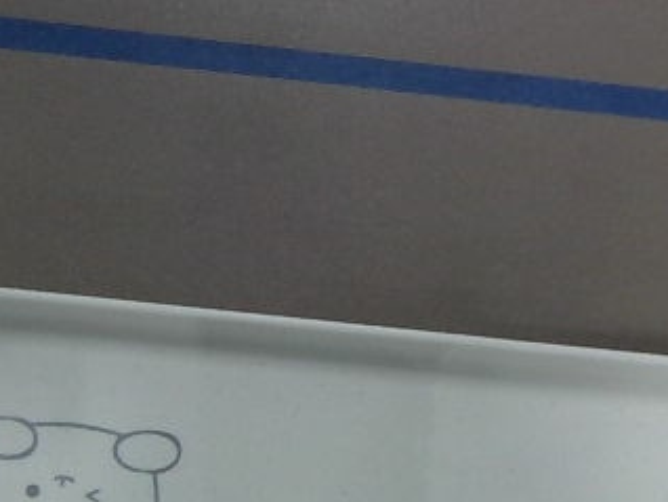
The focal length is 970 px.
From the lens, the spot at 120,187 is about 29.2 centimetres away.
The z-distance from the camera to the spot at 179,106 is 29.8 centimetres.
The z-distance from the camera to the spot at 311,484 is 28.4 centimetres.
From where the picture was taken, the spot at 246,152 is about 29.8 centimetres away.
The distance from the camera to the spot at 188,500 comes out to 27.9 centimetres.
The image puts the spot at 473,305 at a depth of 30.0 centimetres.
